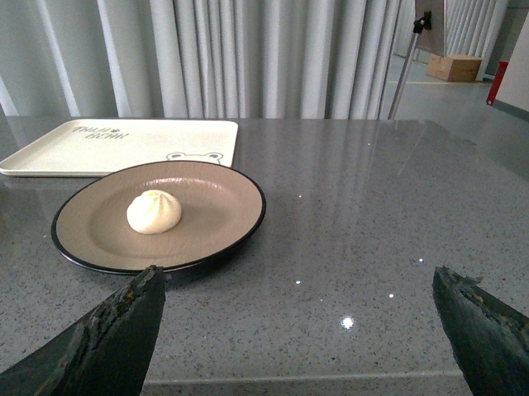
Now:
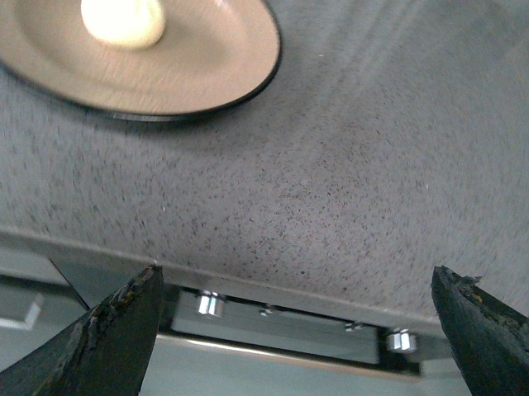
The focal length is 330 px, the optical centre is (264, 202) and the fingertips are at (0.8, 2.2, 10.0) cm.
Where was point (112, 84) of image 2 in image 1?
[153, 256]
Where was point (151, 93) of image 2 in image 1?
[180, 254]
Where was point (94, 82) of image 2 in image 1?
[140, 258]
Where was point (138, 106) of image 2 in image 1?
[172, 263]
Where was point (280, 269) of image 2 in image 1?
[312, 360]
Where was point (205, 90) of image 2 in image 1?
[217, 240]
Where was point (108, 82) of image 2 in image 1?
[150, 255]
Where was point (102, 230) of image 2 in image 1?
[160, 365]
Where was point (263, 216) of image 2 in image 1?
[286, 322]
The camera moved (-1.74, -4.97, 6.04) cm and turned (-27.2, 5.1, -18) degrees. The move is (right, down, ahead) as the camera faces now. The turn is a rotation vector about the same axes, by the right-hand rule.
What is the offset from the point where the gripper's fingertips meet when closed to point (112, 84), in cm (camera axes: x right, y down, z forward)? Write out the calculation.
Same point in image 1: (153, 256)
Lens distortion: small, but the point shifts too little to triangulate reliably
Depth by eye ≈ 23.1 cm
Right of the camera = (x − centre x) × depth / focal length = (112 − 264) × 23.1 / 330 = -10.6 cm
Down from the camera = (y − centre y) × depth / focal length = (84 − 202) × 23.1 / 330 = -8.3 cm
From the fingertips = (right, down, depth) − fingertips = (-10.6, -8.3, 23.1) − (0.8, 2.2, 10.0) = (-11.4, -10.5, 13.1) cm
Between the fingers? no
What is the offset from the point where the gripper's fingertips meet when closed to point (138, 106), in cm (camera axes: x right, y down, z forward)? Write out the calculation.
Same point in image 1: (172, 263)
Lens distortion: small
Corrected for the turn = (172, 263) rotated by (27.2, -5.1, 18) degrees = (144, 65)
Disparity in y = 65 − 106 = -41 px
Pixels from centre = 65 − 202 = -137 px
Depth = (focal length × move down − pixels from centre × move ahead) / disparity = (330 × (-4.97) − (-137) × 6.04) / (-41) = (-1640.1 − (-827.48)) / (-41) = -812.62 / (-41) = 19.8 cm
Right of the camera = (x − centre x) × depth / focal length = (138 − 264) × 19.8 / 330 = -7.6 cm
Down from the camera = (y − centre y) × depth / focal length = (106 − 202) × 19.8 / 330 = -5.8 cm
From the fingertips = (right, down, depth) − fingertips = (-7.6, -5.8, 19.8) − (0.8, 2.2, 10.0) = (-8.4, -8.0, 9.8) cm
Between the fingers? no
